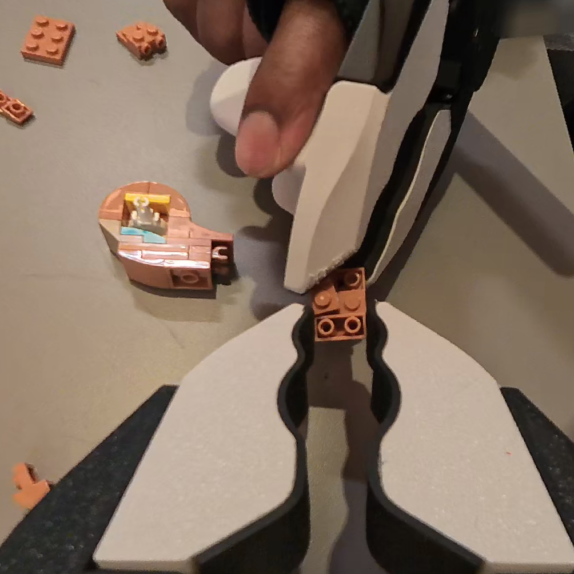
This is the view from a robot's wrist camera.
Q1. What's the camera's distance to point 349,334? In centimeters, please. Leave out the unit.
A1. 13.8

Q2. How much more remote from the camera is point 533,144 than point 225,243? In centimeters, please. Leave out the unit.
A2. 7.0

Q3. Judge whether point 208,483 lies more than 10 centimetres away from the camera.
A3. No

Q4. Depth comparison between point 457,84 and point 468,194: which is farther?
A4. point 468,194

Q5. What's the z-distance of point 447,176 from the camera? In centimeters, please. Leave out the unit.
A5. 23.7

